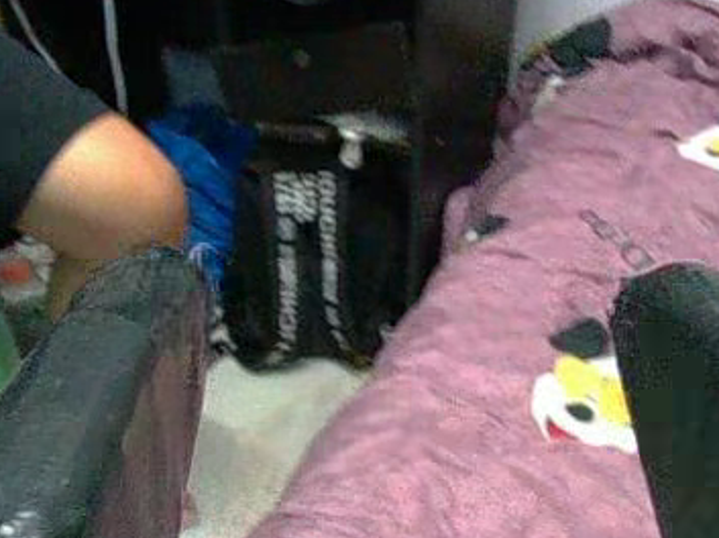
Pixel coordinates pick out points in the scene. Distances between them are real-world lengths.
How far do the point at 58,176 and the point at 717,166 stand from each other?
69.2 centimetres

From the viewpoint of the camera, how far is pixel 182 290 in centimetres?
8.6

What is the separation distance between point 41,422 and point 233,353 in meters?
1.293

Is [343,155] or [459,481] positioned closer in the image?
[459,481]

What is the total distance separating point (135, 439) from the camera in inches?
2.66

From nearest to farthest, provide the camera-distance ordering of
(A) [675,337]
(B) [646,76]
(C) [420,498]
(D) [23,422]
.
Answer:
(D) [23,422], (A) [675,337], (C) [420,498], (B) [646,76]

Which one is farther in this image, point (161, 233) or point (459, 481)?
point (161, 233)

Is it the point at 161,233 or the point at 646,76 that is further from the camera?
the point at 646,76

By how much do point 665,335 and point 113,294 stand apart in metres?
0.058

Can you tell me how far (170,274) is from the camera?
88 millimetres

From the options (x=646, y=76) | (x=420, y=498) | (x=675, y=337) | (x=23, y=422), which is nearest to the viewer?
(x=23, y=422)

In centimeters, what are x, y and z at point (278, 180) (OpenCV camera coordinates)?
(-11.7, -12.7, 119.0)

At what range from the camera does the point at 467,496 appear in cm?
55.4

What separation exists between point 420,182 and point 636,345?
1.039 m

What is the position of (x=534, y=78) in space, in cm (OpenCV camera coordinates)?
(26.4, -28.7, 124.9)

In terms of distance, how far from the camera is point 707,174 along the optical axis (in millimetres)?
910

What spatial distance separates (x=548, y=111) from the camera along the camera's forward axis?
1.107 meters

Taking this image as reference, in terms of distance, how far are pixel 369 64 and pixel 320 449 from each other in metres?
0.576

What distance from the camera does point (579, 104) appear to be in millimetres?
1083

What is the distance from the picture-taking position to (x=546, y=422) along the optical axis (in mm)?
620

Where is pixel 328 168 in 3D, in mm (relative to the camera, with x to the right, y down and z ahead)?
(-44, -142, 1170)

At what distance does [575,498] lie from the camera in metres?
0.549

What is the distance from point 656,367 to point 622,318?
1.2 cm
